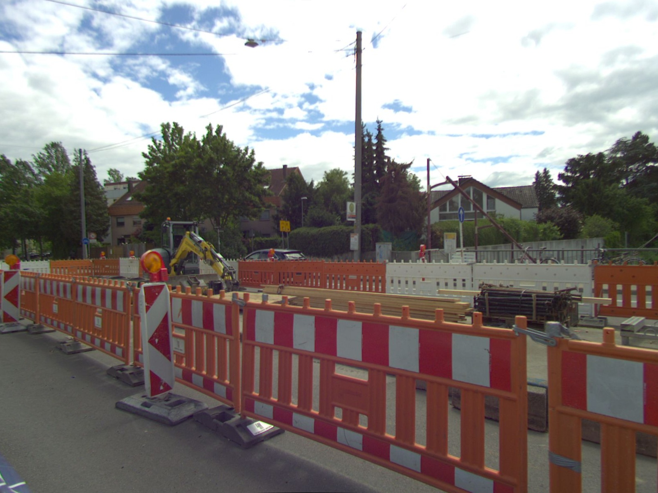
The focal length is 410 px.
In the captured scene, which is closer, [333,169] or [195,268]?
[195,268]

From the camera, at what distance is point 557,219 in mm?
40295

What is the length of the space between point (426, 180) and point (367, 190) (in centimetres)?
858

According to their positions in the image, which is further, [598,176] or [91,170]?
[598,176]

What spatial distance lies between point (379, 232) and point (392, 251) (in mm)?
1533

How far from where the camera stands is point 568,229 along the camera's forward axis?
135 feet

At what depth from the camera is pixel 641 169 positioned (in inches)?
2794

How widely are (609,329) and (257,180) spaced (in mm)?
27885

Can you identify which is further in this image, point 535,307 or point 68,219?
point 68,219

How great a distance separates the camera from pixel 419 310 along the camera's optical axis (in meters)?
7.15

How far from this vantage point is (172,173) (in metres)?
29.3

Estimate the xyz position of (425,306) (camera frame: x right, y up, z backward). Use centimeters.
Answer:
(159, -97, -694)

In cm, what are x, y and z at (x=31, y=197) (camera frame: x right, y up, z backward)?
(-3863, 612, -5135)

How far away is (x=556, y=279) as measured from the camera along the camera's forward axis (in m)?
8.05

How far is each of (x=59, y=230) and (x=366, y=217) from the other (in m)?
44.4

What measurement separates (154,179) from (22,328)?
25.8 metres

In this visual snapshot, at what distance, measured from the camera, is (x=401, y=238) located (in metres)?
23.5

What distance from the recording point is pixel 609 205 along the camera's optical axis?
54.1 metres

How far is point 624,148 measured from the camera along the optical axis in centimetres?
7018

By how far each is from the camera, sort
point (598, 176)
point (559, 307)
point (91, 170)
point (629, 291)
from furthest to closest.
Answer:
point (598, 176) → point (91, 170) → point (629, 291) → point (559, 307)

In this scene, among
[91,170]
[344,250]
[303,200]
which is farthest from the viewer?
[91,170]

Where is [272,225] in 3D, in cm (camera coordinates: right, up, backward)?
(-637, 224, -4553)

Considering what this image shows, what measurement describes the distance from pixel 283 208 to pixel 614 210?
43.5 m
